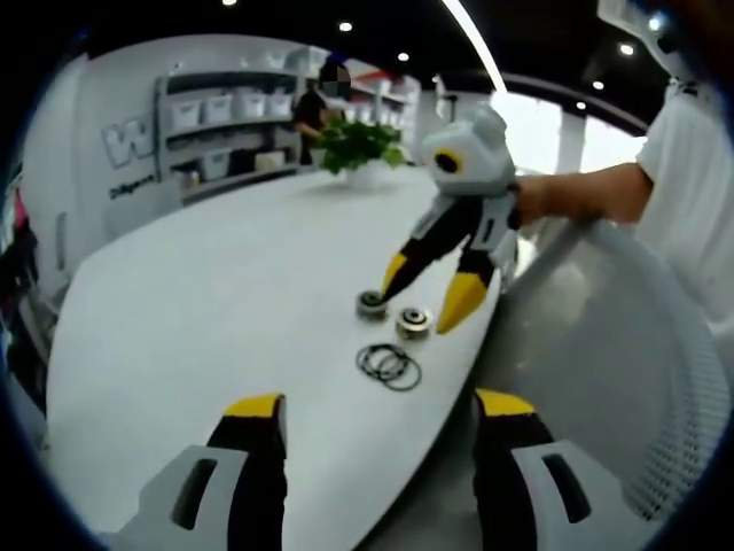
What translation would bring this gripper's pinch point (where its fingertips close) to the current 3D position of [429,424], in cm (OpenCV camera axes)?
(4.6, 6.7, 6.8)

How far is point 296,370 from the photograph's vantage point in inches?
8.99

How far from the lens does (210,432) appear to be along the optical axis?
15.3cm

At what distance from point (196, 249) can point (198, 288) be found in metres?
0.195

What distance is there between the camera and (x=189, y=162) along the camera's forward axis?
1706 mm

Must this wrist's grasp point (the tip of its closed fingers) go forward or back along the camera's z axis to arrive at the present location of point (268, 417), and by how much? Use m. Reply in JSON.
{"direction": "back", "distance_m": 0.034}

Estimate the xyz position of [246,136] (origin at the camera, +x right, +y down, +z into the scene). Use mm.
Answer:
(-1403, -1594, 2062)

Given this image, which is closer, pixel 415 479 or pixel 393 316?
pixel 415 479

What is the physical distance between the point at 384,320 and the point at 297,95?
2.632 m

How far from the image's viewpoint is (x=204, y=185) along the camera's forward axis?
1630 millimetres

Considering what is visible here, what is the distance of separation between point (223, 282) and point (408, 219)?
46.7 centimetres

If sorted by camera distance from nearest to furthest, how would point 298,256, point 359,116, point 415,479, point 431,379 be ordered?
point 415,479 → point 431,379 → point 298,256 → point 359,116

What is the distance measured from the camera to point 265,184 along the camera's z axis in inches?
43.44

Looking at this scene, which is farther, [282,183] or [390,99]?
[390,99]

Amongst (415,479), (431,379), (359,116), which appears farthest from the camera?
(359,116)

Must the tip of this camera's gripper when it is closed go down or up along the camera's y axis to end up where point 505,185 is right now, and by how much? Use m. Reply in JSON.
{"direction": "up", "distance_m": 0.142}

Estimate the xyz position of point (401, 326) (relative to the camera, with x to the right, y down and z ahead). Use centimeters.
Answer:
(3.2, 5.1, 26.9)

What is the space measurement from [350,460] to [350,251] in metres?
0.359

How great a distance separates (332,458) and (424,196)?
87.1 centimetres

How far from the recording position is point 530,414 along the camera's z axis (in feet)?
0.238

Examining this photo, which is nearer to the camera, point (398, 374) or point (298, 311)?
point (398, 374)

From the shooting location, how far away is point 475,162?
169 mm

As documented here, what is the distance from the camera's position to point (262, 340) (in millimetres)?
258

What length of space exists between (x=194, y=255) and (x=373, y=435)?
51.1 cm

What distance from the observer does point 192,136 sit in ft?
4.935

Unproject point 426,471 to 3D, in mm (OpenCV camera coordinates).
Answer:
(44, 158, 154)

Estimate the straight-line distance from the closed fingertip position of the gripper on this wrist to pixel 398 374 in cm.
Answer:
12.1
